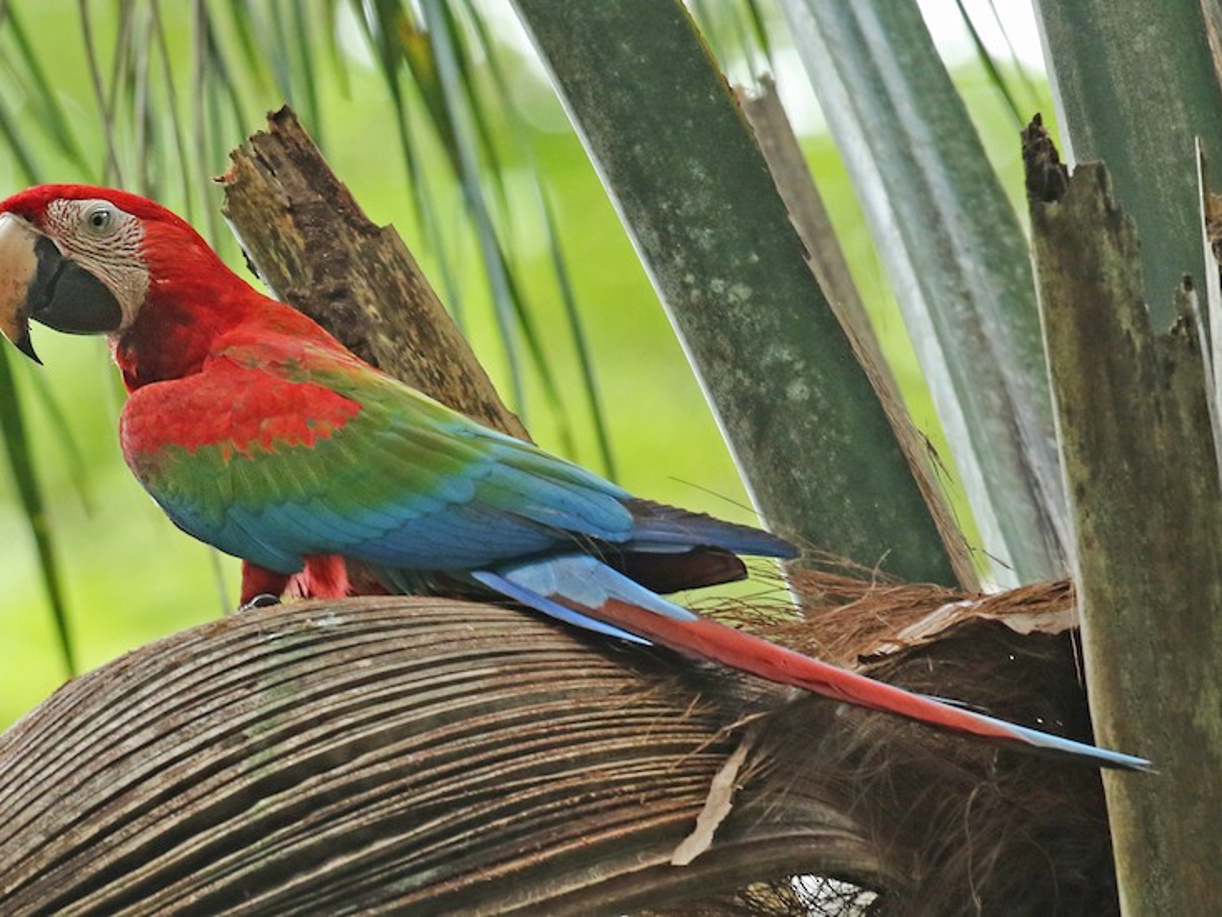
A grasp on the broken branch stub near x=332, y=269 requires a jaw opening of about 0.09 m.
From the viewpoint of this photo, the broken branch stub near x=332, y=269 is 1.97 m away.
